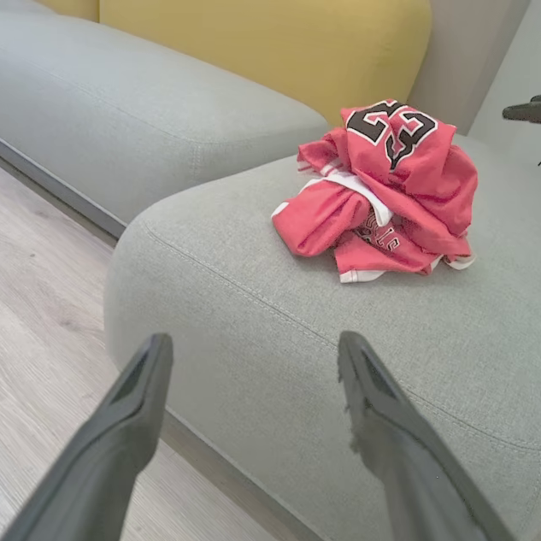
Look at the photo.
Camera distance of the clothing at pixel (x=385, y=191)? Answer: Around 43.1 centimeters.
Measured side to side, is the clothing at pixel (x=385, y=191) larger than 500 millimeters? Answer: No.
